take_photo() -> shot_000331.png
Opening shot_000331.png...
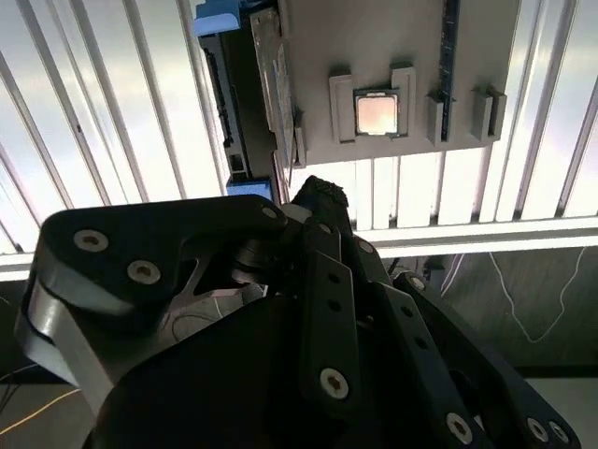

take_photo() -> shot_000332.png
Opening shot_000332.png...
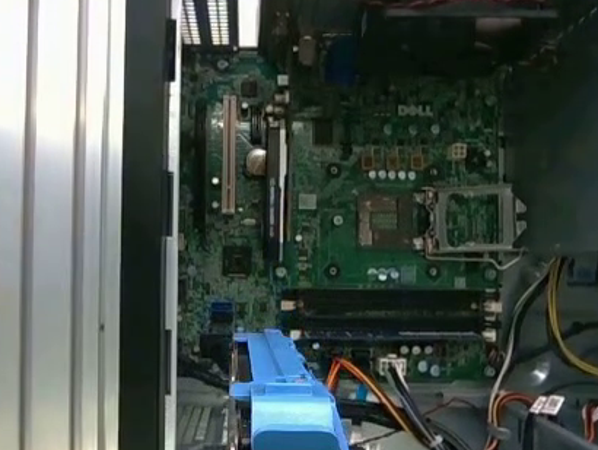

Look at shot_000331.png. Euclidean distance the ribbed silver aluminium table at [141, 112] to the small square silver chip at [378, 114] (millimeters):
200
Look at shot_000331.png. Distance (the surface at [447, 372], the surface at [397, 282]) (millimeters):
45
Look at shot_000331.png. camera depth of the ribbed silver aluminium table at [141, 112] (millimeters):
317
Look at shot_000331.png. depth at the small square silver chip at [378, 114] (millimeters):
293
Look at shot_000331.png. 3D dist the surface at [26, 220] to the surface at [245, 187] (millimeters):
329
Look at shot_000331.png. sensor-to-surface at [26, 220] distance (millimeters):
379
